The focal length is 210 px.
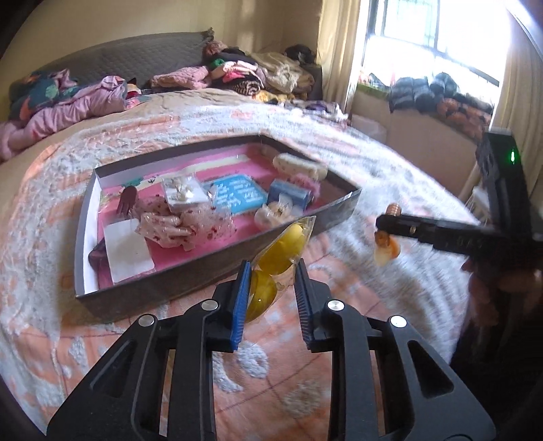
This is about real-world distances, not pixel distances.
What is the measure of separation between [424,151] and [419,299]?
61.11 inches

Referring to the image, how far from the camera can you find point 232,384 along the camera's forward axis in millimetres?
102

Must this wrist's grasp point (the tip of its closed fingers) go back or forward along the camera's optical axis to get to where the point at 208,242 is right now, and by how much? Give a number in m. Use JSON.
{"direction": "forward", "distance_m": 0.044}

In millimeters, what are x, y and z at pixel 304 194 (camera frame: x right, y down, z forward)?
(36, -23, 221)

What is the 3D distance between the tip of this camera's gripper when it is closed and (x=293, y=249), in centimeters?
2.7

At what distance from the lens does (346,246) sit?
219mm

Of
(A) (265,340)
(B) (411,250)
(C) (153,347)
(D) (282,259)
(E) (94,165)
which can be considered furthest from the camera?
(E) (94,165)

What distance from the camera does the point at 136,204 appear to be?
0.192 m

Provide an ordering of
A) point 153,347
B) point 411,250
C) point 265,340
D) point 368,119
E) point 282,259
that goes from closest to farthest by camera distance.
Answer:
point 153,347 → point 282,259 → point 265,340 → point 411,250 → point 368,119

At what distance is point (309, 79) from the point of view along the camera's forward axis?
1592 mm

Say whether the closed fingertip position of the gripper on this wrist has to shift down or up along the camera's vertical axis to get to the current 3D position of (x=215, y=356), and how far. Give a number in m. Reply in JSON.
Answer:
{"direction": "down", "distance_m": 0.061}

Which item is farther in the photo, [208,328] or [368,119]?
[368,119]

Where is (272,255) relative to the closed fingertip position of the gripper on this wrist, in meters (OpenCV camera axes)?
(0.001, -0.013, -0.016)

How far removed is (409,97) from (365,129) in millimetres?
484

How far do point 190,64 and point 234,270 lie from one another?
207.5 cm

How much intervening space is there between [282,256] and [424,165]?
1.683 metres

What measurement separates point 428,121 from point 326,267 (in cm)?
161.5

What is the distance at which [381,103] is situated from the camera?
1.387 meters

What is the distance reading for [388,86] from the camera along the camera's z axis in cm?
144.0

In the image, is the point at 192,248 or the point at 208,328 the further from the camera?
the point at 192,248

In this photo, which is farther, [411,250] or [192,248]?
[411,250]

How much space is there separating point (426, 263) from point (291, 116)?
65.7cm

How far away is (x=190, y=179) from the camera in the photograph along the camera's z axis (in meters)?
0.220

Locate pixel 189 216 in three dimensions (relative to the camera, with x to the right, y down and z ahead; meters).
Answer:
(-0.071, 0.001, 0.173)

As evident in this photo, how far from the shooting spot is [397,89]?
1236mm

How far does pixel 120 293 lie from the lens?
0.346 ft

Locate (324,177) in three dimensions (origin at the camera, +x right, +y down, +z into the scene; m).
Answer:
(0.072, -0.052, 0.272)
